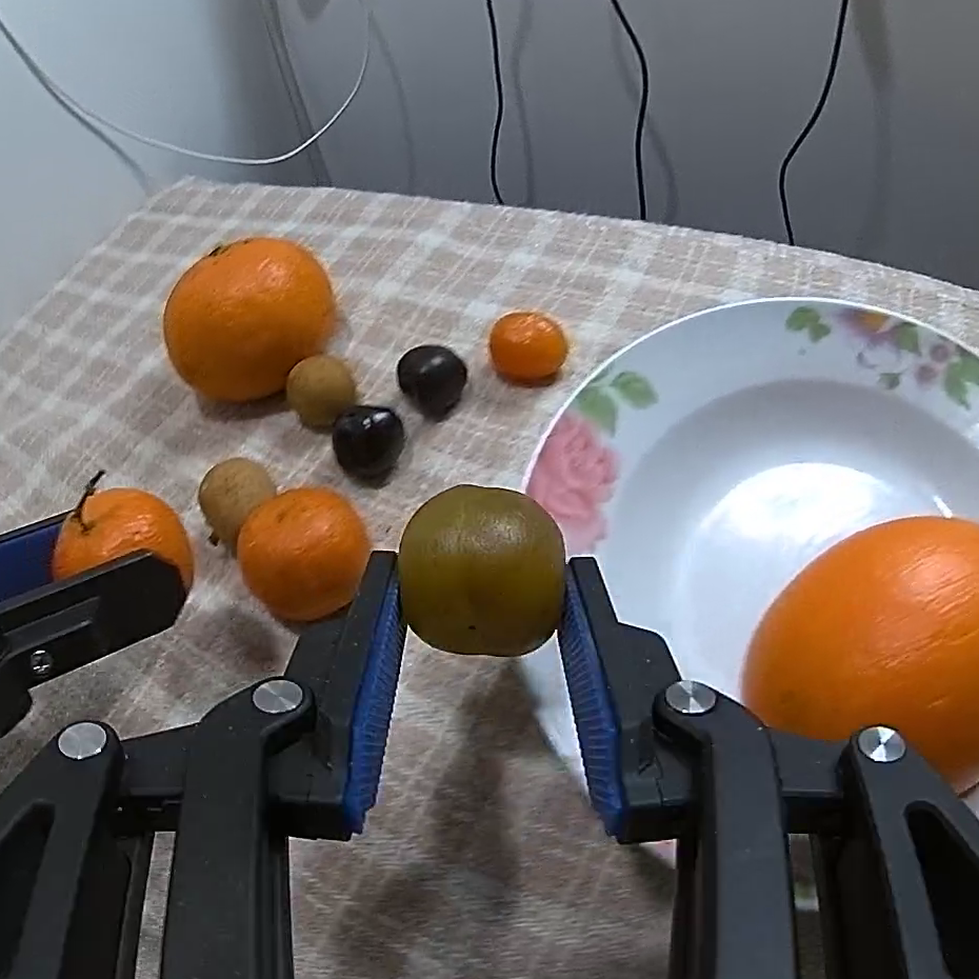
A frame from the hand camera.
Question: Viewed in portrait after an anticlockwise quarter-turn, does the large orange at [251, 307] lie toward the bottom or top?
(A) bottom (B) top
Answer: A

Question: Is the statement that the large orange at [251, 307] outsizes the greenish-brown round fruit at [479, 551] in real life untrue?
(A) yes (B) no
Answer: B

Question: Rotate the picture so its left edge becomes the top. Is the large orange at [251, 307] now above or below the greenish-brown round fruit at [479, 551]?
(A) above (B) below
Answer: A

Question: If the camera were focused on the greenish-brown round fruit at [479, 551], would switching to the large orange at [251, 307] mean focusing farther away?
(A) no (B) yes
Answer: B

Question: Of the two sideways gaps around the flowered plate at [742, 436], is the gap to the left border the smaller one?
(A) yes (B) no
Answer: B

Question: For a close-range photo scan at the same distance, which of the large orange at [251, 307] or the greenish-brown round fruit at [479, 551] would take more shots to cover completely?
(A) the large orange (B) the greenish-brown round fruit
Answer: A

